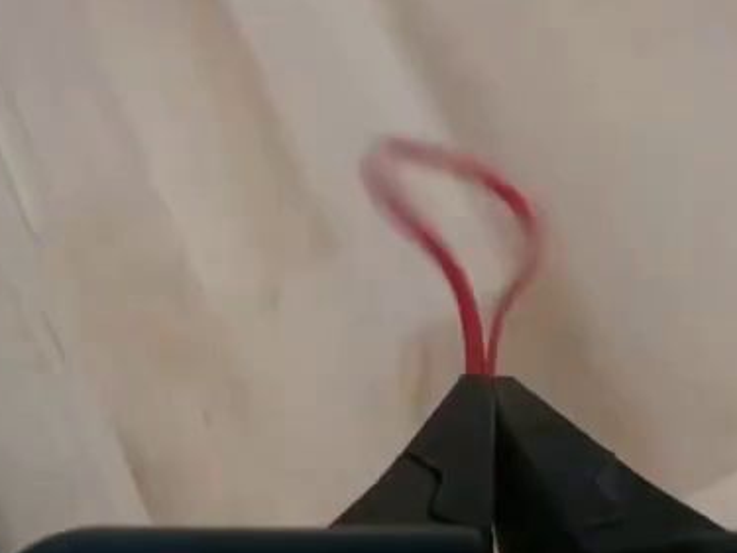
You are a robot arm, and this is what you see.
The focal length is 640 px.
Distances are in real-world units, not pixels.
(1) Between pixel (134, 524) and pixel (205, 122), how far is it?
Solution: 13.2 cm
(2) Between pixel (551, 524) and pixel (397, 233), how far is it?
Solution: 14.1 cm
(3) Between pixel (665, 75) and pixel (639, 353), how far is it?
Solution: 8.5 cm
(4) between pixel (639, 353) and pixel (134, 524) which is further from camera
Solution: pixel (134, 524)
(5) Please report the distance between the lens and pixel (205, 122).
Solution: 21.6 cm
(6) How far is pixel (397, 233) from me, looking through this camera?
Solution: 20.0 cm
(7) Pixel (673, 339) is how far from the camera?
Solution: 18.1 cm
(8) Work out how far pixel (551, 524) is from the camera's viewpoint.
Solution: 6.5 cm
